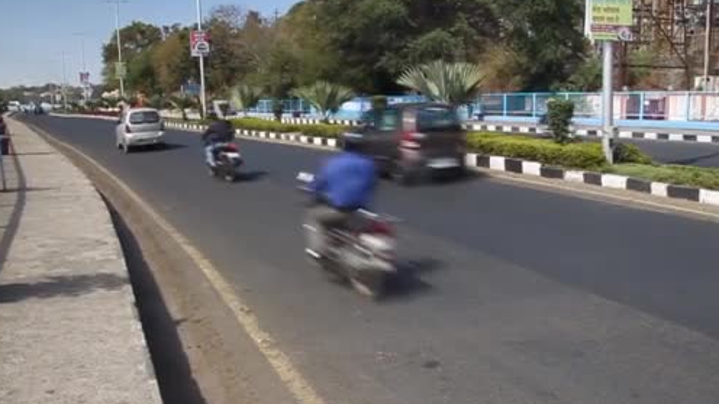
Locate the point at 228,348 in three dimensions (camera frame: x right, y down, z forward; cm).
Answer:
(-97, 108, 541)

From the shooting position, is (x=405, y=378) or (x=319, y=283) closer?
(x=405, y=378)

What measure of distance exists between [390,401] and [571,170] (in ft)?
35.0

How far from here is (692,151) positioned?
62.7ft

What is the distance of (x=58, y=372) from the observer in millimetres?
4564

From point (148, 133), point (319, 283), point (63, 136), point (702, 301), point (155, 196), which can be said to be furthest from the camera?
point (63, 136)

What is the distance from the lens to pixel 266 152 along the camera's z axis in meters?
21.6

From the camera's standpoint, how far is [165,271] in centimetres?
789

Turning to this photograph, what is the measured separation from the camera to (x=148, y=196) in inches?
545

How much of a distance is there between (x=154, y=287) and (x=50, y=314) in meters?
1.50

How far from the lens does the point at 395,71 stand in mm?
43443

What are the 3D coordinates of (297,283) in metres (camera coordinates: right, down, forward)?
(-0.58, 0.77, 6.97)

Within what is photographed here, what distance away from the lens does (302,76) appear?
162ft

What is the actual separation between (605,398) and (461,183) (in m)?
9.64

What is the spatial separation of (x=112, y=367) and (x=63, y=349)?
566mm

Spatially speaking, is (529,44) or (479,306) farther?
(529,44)

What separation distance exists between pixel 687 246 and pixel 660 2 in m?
50.6

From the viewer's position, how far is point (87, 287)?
670 cm

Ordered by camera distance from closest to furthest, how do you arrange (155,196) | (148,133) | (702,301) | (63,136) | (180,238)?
(702,301), (180,238), (155,196), (148,133), (63,136)

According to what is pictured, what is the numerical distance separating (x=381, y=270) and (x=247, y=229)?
3.85 m

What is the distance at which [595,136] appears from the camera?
25758mm

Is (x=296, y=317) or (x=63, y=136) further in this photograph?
(x=63, y=136)

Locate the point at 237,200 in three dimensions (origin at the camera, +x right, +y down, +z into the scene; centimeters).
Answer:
(-207, -2, 1242)
